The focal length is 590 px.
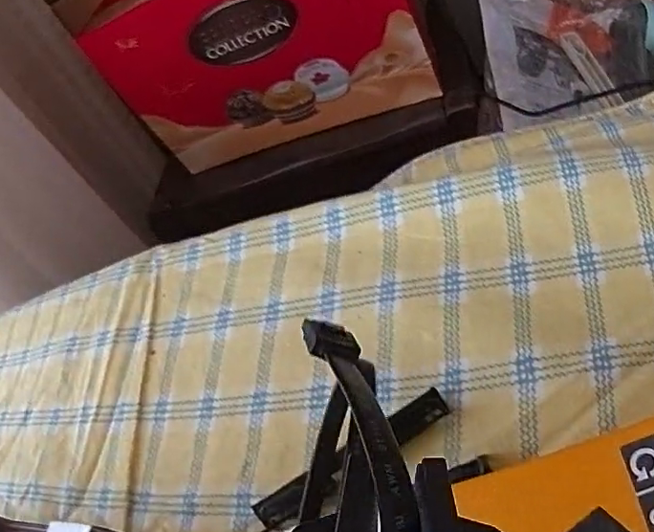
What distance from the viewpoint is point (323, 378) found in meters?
0.253

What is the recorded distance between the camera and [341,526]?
9.4 cm

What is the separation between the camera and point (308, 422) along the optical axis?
24.3cm

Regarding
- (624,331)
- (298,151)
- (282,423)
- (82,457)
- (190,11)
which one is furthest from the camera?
(298,151)

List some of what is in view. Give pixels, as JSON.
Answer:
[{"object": "flat black cable", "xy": [360, 392]}]

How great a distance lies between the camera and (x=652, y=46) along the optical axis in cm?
49.0

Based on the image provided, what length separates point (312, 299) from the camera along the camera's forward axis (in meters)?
0.281

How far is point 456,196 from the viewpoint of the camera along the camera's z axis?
271 mm

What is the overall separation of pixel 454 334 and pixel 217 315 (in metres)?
0.128

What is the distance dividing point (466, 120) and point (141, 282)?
0.396 meters

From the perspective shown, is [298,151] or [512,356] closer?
[512,356]

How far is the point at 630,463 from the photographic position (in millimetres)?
142

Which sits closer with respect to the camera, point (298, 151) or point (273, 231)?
point (273, 231)

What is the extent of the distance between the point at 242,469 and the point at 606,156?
0.216 m

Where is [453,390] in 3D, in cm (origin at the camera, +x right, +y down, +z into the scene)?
(5.0, 4.9, 22.4)

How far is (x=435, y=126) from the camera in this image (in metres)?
0.606

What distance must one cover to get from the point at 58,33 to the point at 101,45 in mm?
135

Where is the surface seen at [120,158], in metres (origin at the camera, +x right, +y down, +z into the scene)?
(-0.269, -0.142, 0.726)
